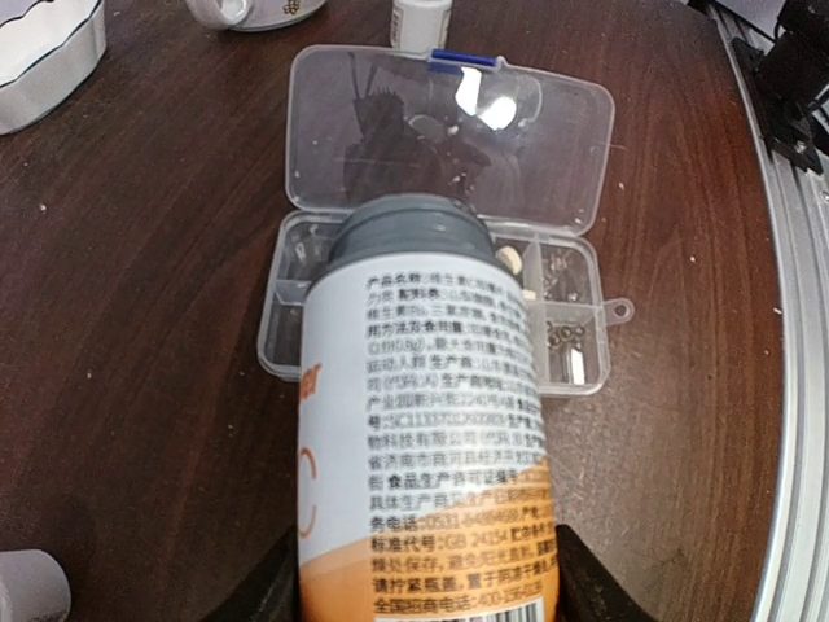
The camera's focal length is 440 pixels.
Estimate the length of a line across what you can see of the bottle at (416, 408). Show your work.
Actual span ~ 4.5 cm
Opposite edges: (299, 408), (539, 408)
Span in pixels = 539 - 299 = 240 px
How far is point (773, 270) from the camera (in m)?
0.208
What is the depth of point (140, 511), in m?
0.129
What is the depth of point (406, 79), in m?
0.144
